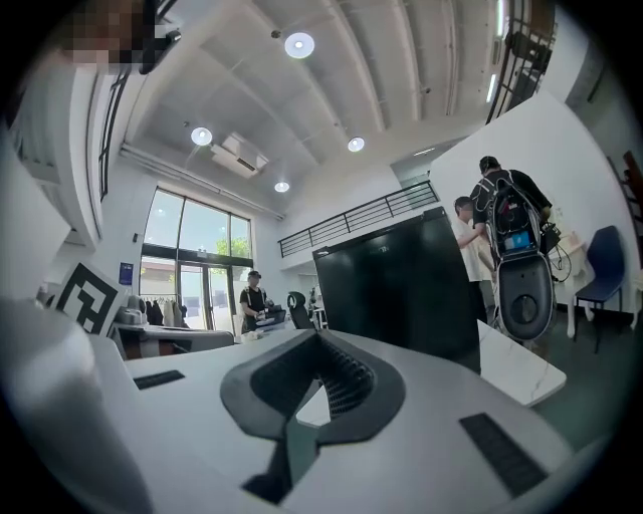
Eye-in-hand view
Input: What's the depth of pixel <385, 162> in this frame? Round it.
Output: 4.4 meters.
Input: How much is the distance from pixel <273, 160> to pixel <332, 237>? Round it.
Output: 3.4 meters.
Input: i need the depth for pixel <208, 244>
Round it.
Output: 3.9 meters.
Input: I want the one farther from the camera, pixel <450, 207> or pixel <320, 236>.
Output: Pixel <320, 236>.
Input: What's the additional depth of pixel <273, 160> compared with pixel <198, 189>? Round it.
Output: 0.9 meters.
